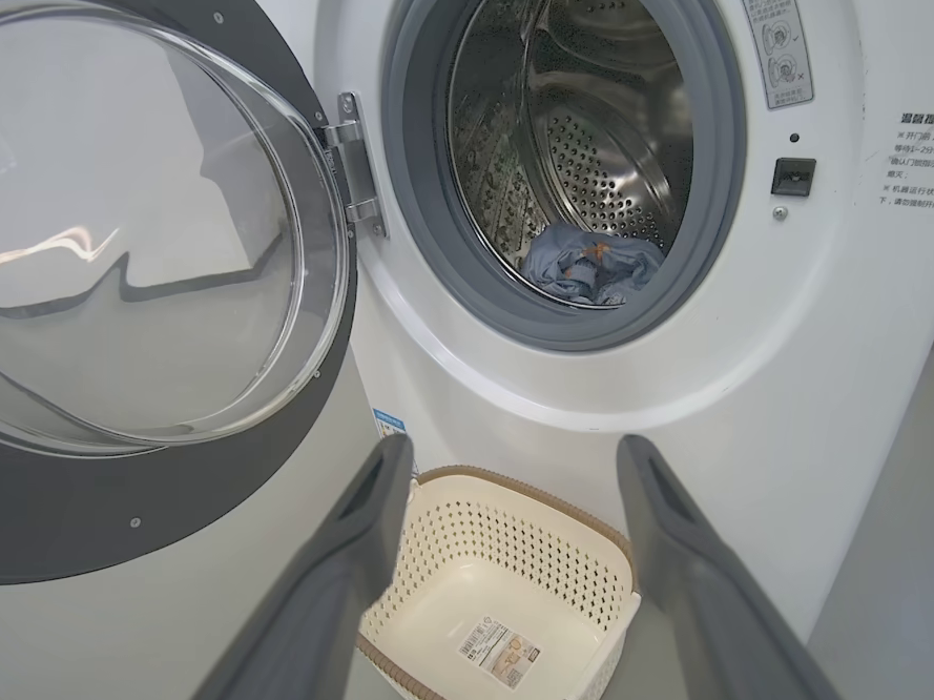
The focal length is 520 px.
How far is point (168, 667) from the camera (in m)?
0.548
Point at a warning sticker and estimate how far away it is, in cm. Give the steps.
Location: (500, 652)
Edge pixels: (472, 631), (528, 670)
Size in pixels = √((528 − 472)² + (670 − 631)²) = 68 px
True size ≈ 6.9 cm
Depth = focal length × true size ÷ size in pixels = 520 × 6.9 ÷ 68 = 52.8 cm
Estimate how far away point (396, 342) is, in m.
0.595
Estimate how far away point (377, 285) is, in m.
0.563
